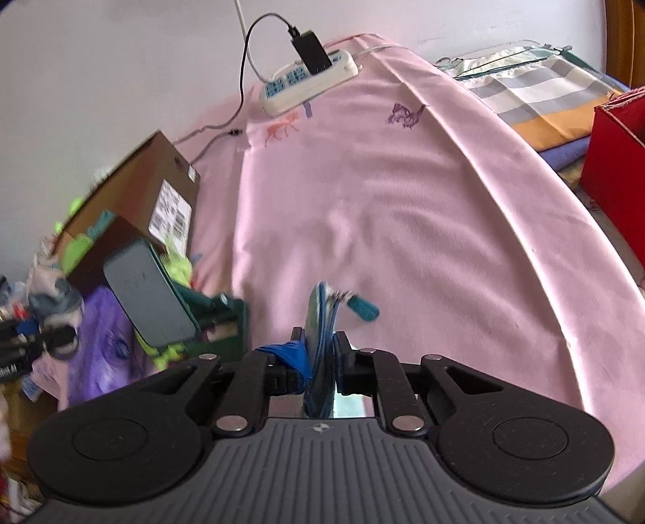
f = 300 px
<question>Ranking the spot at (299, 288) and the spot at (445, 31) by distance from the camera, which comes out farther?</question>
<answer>The spot at (445, 31)</answer>
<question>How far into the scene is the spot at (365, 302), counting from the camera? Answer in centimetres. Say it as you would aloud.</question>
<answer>Twenty-one centimetres</answer>
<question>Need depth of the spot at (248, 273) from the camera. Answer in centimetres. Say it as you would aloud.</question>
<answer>Twenty-eight centimetres</answer>
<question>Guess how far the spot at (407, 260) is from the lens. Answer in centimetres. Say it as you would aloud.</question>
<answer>Twenty-two centimetres</answer>
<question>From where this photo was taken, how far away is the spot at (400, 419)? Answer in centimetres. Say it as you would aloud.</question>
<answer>Six centimetres</answer>
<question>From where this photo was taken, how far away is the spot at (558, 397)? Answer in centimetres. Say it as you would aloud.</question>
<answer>Twelve centimetres</answer>
